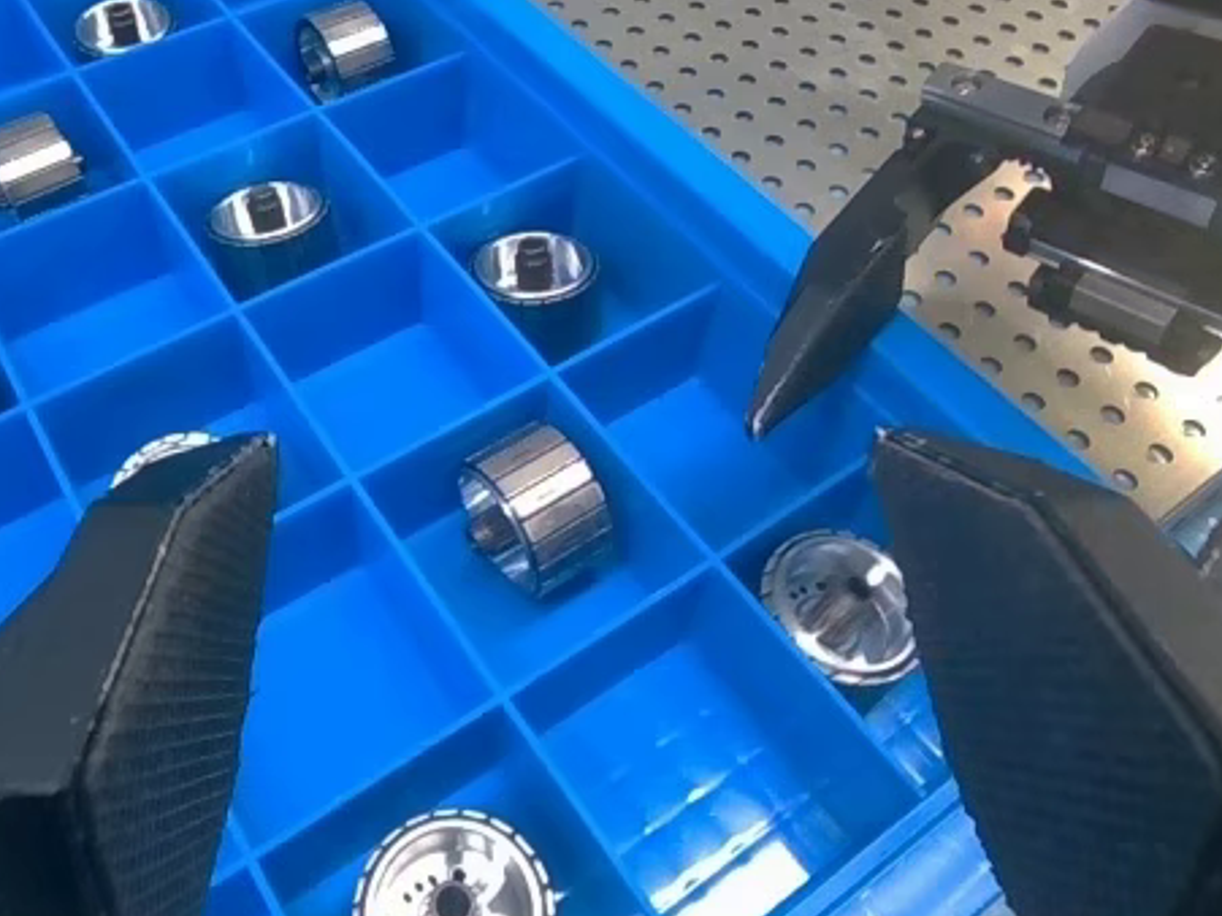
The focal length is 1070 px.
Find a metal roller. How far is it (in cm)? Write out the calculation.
Position in the image: (529, 489)
Edge pixels: (495, 446), (573, 576)
Size in pixels = √((573 - 495)² + (576 - 446)²) = 152 px
Actual size ≈ 3.3 cm
Distance = focal length × actual size / size in pixels = 1070 × 3.3 / 152 = 23.2 cm
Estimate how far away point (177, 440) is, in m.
0.256
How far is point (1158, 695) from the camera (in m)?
0.063
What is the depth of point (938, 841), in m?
0.160
